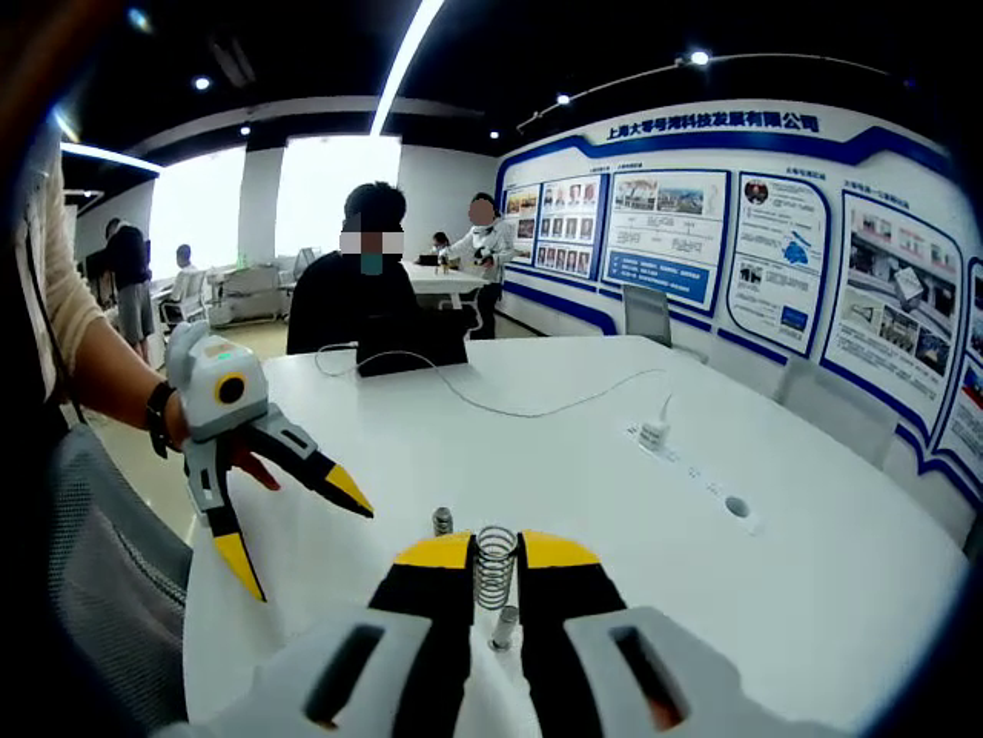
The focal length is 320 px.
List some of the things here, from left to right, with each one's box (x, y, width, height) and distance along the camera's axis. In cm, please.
- black laptop: [356, 311, 116, 66], 62.6 cm
- small metal cylinder: [432, 507, 21, 30], 22.4 cm
- small metal cylinder: [488, 606, 31, 46], 15.2 cm
- blue white wall poster: [504, 184, 35, 80], 377.8 cm
- blue white wall poster: [536, 175, 65, 103], 301.5 cm
- blue white wall poster: [604, 171, 124, 143], 202.4 cm
- white office chair: [622, 284, 86, 79], 184.8 cm
- white charger plug: [637, 395, 36, 57], 41.7 cm

